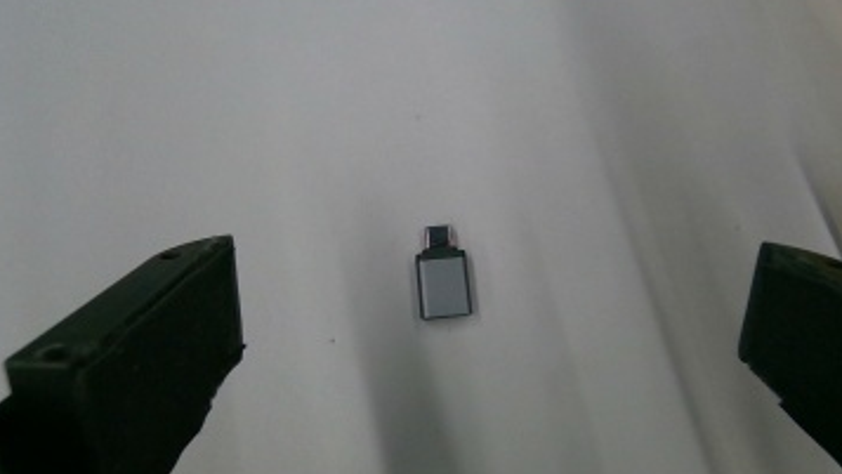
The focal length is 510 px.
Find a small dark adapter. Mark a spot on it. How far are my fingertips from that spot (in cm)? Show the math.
Where the fingertips would meet: at (478, 244), depth ≈ 11.2 cm
Small dark adapter: at (439, 262), depth ≈ 14.6 cm
Forward = object depth − fingertip depth = 14.6 − 11.2 = 3.4 cm
Right of the fingertips ≈ -0.8 cm
Down from the fingertips ≈ 0.7 cm
Distance = √(forward² + right² + down²) = √(3.4² + (-0.8)² + 0.7²) = 3.6 cm
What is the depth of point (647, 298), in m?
0.150
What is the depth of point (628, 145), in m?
0.164
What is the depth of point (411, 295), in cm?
14.9
